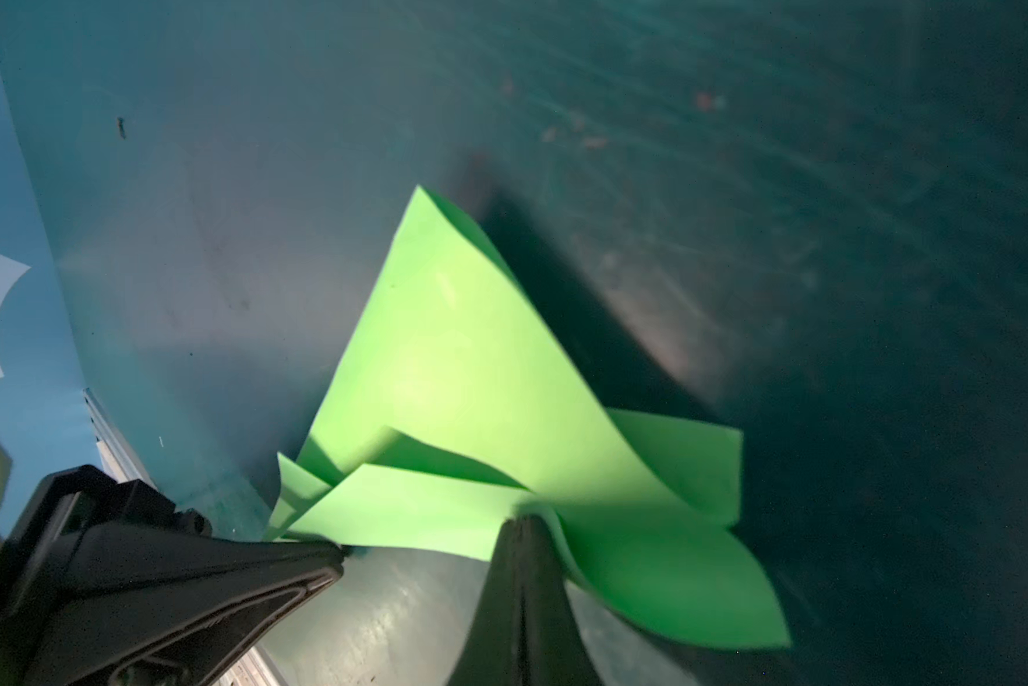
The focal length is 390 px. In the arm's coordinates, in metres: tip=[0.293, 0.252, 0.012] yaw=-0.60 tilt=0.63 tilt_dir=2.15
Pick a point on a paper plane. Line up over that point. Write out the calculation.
Paper plane: at (454, 368)
Spot straight below the gripper: (519, 531)
Gap right in the image ~ -0.014 m
Gap up in the image ~ 0.039 m
Image right, in the arm's axes = (cos(yaw), sin(yaw)) = (cos(-0.60), sin(-0.60)) = (0.825, -0.565)
Image up, in the arm's axes = (-sin(yaw), cos(yaw)) = (0.565, 0.825)
Move = gap right * image right + gap up * image up = -0.014 * (0.825, -0.565) + 0.039 * (0.565, 0.825) = (0.010, 0.040) m
New position = tip + move = (0.293, 0.252) + (0.010, 0.040) = (0.303, 0.292) m
Distance to move = sqrt(0.010**2 + 0.040**2) = 0.041 m
Already lined up (within 0.02 m)? 0.041 >= 0.02, so no
